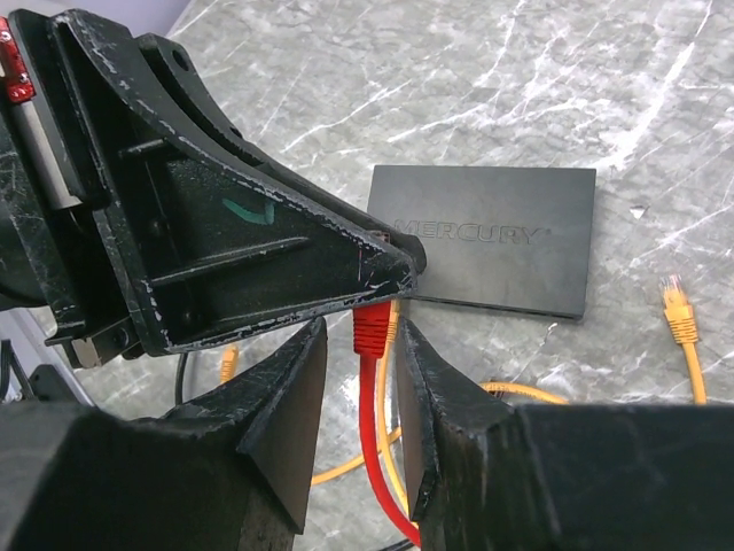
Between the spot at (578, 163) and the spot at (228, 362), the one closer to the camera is the spot at (578, 163).
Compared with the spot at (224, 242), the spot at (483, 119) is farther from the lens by 213mm.
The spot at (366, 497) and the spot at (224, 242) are 258mm apart.
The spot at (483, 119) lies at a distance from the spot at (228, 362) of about 287mm.
